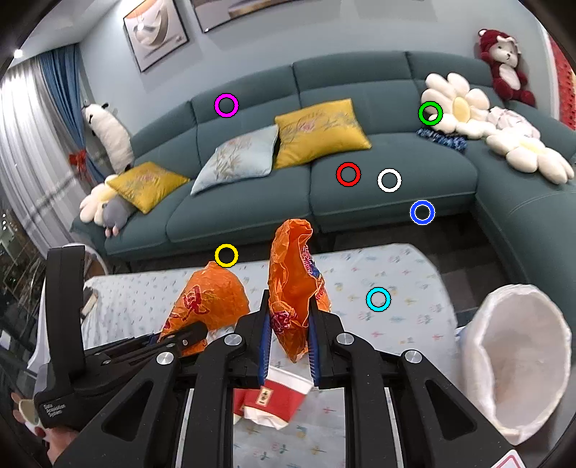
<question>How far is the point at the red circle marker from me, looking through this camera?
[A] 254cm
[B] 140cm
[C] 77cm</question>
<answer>[C]</answer>
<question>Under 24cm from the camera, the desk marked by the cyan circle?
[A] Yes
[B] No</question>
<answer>[B]</answer>
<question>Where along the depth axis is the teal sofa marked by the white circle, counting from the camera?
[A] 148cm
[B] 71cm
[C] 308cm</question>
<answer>[B]</answer>
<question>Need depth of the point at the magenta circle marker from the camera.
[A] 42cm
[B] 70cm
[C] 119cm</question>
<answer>[C]</answer>
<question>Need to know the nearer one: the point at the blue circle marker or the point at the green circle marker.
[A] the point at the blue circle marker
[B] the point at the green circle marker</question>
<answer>[A]</answer>
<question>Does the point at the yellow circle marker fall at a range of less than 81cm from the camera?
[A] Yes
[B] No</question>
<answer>[B]</answer>
